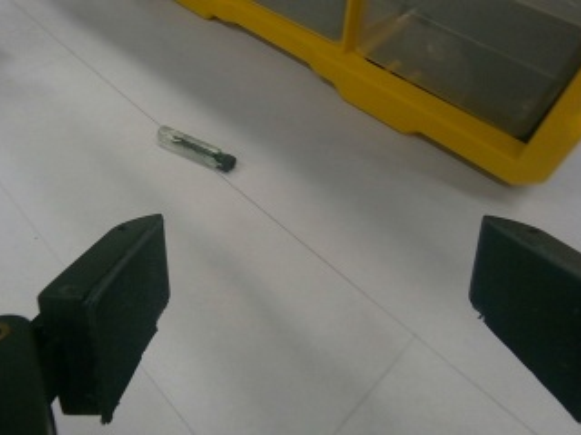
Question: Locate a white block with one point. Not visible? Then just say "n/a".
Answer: n/a

Question: Which is nearest the camera out of point <151, 270> and point <296, 336>?
Answer: point <151, 270>

Question: Point <224, 212> — depth, in cm?
Answer: 21.2 centimeters

Question: Which is nearest the camera out of point <336, 100> and the tube at <196, 147>? Not visible? Then just say "n/a".
Answer: the tube at <196, 147>

Question: Do you have the organizer in sight?
Answer: yes

